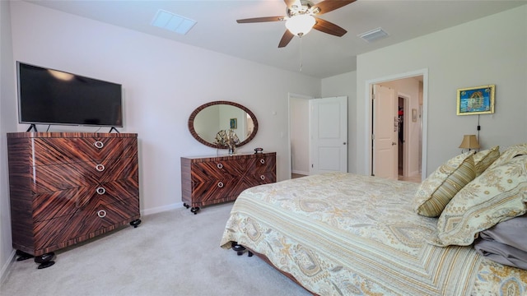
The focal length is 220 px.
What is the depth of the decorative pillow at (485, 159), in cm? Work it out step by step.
Opposite edges: (474, 169), (499, 146)
True size ≈ 19.9 cm
Size in pixels = √((499 − 474)² + (169 − 146)²) = 34 px
Distance = focal length × true size / size in pixels = 220 × 19.9 / 34 = 128.8 cm
